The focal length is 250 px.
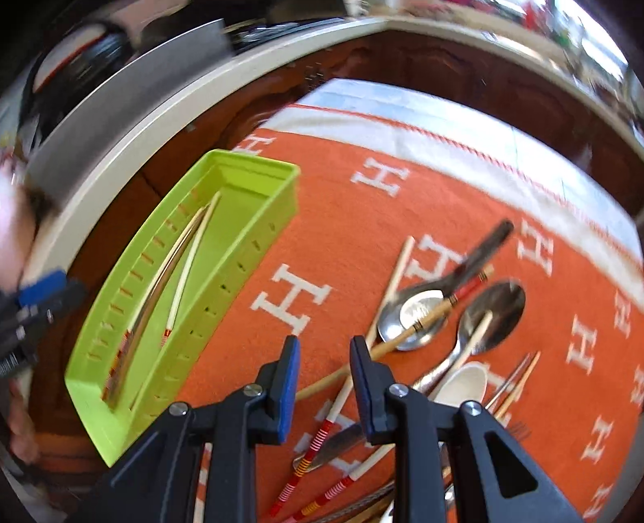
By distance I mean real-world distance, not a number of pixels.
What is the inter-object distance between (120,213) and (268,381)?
0.314 meters

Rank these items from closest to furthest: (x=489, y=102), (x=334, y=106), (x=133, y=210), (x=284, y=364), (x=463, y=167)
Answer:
(x=284, y=364)
(x=463, y=167)
(x=133, y=210)
(x=334, y=106)
(x=489, y=102)

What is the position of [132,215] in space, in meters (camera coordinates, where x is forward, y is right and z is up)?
(0.263, -0.257, 0.068)

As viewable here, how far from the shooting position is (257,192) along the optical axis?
9.57 inches

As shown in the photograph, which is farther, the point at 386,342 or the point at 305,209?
the point at 305,209

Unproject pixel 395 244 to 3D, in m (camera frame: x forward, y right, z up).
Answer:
(0.196, 0.060, 0.014)

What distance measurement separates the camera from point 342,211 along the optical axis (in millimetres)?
220

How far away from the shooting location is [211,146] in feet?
1.094

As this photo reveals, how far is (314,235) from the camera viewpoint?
0.693 ft

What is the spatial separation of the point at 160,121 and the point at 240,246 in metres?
0.222

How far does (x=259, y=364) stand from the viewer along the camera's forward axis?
0.165 m

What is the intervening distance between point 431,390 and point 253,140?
0.340m

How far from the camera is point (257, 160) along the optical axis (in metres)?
0.205

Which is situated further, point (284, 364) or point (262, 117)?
point (262, 117)

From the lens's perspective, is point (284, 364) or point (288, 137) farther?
point (288, 137)

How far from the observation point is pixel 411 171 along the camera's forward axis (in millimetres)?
235

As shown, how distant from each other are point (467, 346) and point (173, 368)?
21.0cm

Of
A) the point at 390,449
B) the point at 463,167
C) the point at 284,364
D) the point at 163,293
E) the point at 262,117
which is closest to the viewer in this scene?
the point at 284,364

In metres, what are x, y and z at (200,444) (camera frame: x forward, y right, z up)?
(0.058, -0.040, -0.059)

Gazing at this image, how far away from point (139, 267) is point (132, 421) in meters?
0.145

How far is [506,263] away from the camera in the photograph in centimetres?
17.3

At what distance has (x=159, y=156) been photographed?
0.262 m

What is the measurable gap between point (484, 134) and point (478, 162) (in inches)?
3.58
